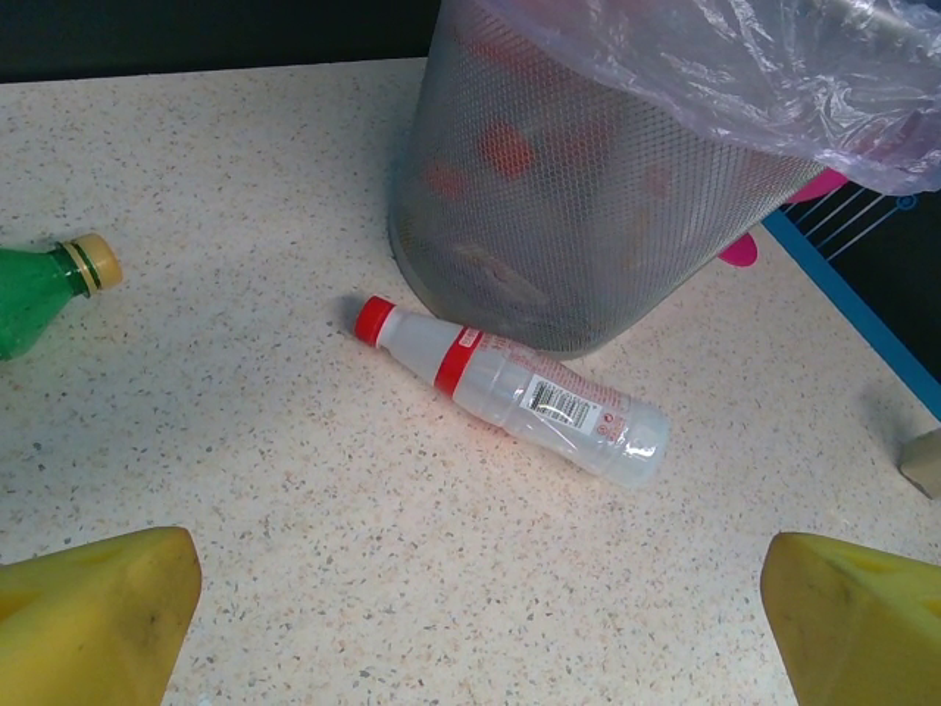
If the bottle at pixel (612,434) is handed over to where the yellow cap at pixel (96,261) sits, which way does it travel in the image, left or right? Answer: left
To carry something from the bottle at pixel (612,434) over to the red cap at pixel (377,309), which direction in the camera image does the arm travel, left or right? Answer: left
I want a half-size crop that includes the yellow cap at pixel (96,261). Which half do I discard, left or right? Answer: right
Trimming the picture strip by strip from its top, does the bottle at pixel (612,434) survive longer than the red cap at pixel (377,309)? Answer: yes
